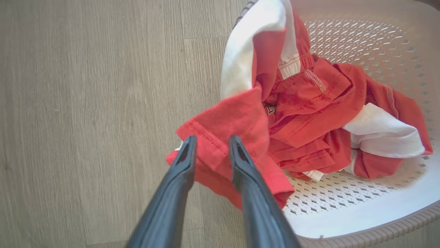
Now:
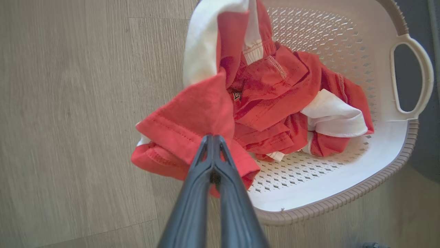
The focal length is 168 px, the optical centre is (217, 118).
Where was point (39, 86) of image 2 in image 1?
[108, 100]
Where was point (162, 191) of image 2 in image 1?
[208, 199]
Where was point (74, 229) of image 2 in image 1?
[130, 230]
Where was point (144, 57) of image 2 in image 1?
[196, 73]
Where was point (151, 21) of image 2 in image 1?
[202, 41]
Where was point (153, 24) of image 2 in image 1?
[204, 44]
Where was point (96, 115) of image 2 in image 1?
[154, 126]
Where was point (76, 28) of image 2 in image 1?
[140, 50]
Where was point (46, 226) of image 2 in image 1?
[107, 225]
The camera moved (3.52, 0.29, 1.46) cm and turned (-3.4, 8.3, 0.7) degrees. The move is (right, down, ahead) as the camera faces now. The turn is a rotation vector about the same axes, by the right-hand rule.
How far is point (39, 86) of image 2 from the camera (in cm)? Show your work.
Same point in image 1: (108, 100)
Lens distortion: too large to triangulate
Estimated depth: about 22.0 cm
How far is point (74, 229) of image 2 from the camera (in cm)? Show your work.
Same point in image 1: (130, 230)
Lens distortion: too large to triangulate
Estimated depth: about 23.0 cm
